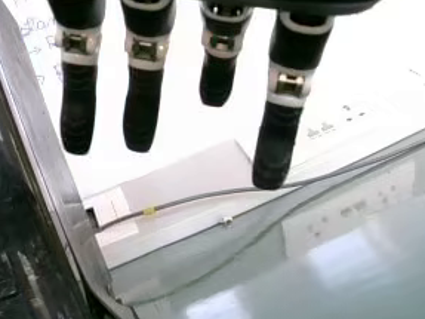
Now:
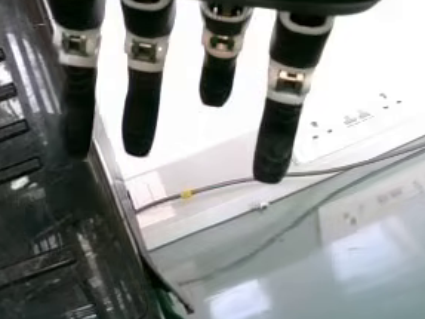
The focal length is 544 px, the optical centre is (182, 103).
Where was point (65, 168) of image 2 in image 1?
[5, 200]
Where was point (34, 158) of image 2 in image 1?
out of view
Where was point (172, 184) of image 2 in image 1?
[136, 200]
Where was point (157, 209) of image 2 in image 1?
[121, 226]
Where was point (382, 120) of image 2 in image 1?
[345, 133]
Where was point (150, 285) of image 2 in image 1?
[94, 314]
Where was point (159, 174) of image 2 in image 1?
[122, 190]
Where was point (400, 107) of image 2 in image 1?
[363, 119]
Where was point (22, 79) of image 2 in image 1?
out of view
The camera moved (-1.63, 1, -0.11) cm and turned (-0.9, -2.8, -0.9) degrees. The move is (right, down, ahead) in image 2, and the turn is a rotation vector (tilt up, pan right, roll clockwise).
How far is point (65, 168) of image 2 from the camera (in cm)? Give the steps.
Match in image 1: (5, 200)
Lens distortion: too large to triangulate
Estimated depth ≈ 23.9 cm
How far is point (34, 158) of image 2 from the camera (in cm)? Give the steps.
Match in image 1: out of view, so can't triangulate
Estimated depth ≈ 23.8 cm
